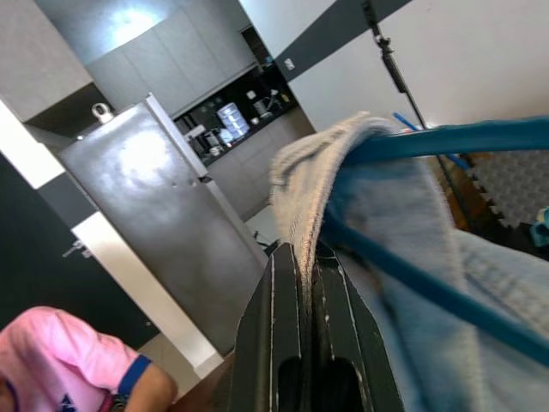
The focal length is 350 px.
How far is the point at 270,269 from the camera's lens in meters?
0.086

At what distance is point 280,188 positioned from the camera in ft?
0.405

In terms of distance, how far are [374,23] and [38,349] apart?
1127mm

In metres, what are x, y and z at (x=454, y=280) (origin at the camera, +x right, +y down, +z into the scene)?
(0.052, 0.022, 0.103)

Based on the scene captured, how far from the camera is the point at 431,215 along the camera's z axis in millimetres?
110

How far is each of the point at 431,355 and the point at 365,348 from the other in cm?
4.9

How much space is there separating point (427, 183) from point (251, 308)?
0.227 ft

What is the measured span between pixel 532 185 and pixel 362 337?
121.9cm

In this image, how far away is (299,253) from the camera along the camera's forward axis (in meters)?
0.088

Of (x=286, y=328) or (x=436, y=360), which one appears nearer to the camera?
(x=286, y=328)

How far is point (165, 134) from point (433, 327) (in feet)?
5.524

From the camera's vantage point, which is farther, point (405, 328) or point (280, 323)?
point (405, 328)

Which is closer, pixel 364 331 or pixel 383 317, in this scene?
pixel 364 331

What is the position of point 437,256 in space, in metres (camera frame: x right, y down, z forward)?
(0.049, 0.015, 0.107)

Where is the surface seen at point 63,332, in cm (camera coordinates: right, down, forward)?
(-42.4, 24.8, 69.3)

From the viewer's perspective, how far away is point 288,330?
70 mm

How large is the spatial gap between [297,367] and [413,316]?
0.059 meters

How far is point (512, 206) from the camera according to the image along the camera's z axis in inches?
42.09

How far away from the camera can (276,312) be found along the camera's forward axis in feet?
0.241

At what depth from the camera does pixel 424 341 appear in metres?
0.107

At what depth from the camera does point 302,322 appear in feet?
0.244
